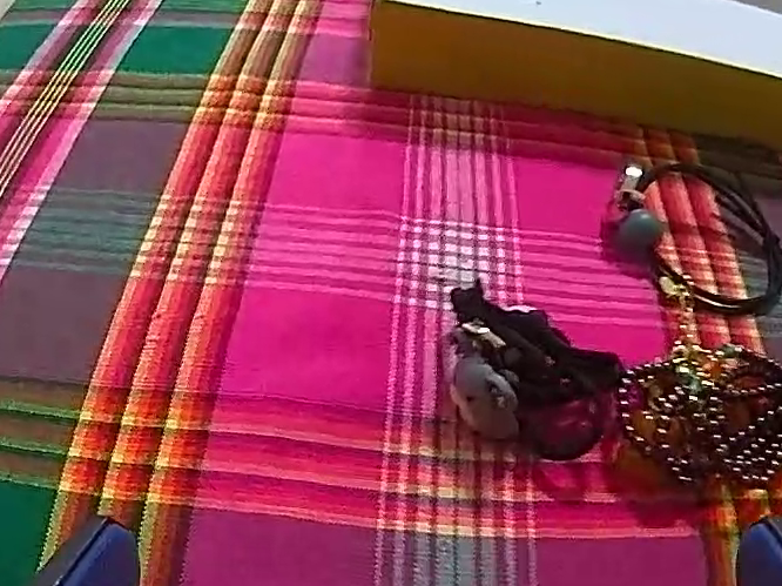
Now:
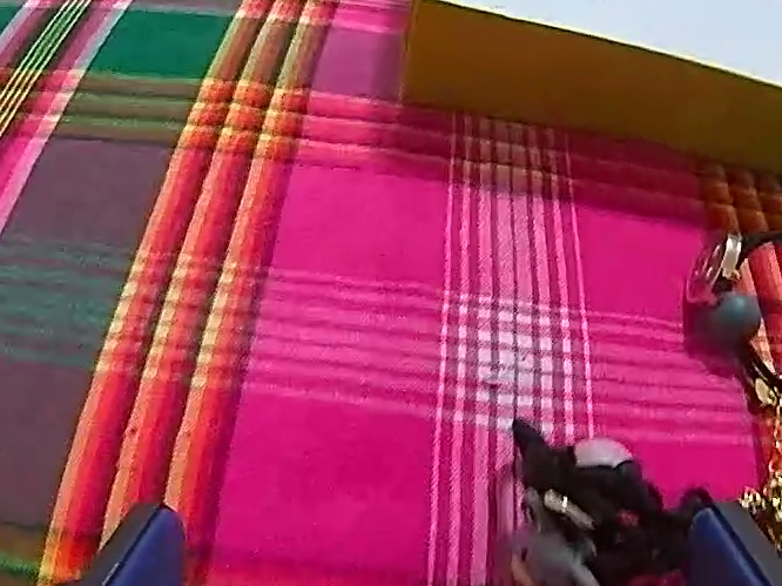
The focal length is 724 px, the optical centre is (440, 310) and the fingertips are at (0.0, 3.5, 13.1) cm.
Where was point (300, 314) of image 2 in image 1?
[289, 233]
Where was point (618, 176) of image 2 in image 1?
[550, 136]
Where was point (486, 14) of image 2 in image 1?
[437, 10]
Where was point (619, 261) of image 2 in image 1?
[547, 195]
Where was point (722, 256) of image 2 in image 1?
[625, 180]
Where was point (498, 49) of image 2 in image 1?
[448, 38]
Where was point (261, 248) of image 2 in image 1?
[258, 190]
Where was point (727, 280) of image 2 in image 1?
[632, 200]
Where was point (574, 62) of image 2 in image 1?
[507, 45]
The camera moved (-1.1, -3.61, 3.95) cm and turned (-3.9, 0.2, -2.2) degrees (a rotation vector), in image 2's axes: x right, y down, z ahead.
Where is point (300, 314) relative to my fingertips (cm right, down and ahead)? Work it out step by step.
Match in image 1: (289, 233)
Lens distortion: small
With the camera's turn undone = (289, 233) rotated by (3.9, -0.2, 2.2) degrees = (289, 177)
Shift in y = 177 - 314 = -137 px
Pixels from centre = 177 - 310 = -133 px
Depth = (focal length × move down - pixels from centre × move ahead) / shift = (724 × (-3.61) - (-133) × 3.95) / (-137) = (-2613.64 - (-525.35)) / (-137) = -2088.29 / (-137) = 15.2 cm
Right of the camera = (x - centre x) × depth / focal length = (300 - 440) × 15.2 / 724 = -2.9 cm
Down from the camera = (y - centre y) × depth / focal length = (314 - 310) × 15.2 / 724 = 0.1 cm
From the fingertips = (right, down, depth) - fingertips = (-2.9, 0.1, 15.2) - (0.0, 3.5, 13.1) = (-2.9, -3.4, 2.1) cm
Would the fingertips close on that exact spot? no
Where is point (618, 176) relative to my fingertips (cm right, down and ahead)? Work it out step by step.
Match in image 1: (550, 136)
Lens distortion: small
With the camera's turn undone = (550, 136) rotated by (3.9, -0.2, 2.2) degrees = (557, 87)
Shift in y = 87 - 176 = -89 px
Pixels from centre = 87 - 310 = -223 px
Depth = (focal length × move down - pixels from centre × move ahead) / shift = (724 × (-3.61) - (-223) × 3.95) / (-89) = (-2613.64 - (-880.85)) / (-89) = -1732.79 / (-89) = 19.5 cm
Right of the camera ≈ 4.9 cm
Down from the camera ≈ -3.7 cm
From the fingertips = (right, down, depth) - fingertips = (4.9, -3.7, 19.5) - (0.0, 3.5, 13.1) = (4.9, -7.2, 6.4) cm
Would the fingertips close on that exact spot? no
